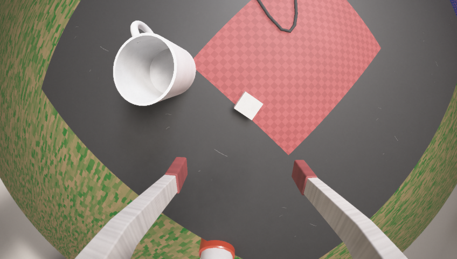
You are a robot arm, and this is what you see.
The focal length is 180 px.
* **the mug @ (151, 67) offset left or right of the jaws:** left by 139 millimeters
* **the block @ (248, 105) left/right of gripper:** right
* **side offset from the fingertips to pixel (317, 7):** right by 138 millimeters
